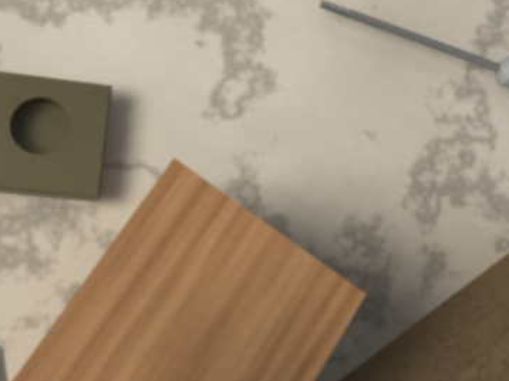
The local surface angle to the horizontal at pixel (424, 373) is 90°.
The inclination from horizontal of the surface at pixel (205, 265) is 0°.
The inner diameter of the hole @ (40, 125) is 1.7 cm.
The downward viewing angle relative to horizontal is 75°.
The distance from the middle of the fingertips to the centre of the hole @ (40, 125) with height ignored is 7.7 cm.
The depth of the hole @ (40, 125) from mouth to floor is 0.6 cm.
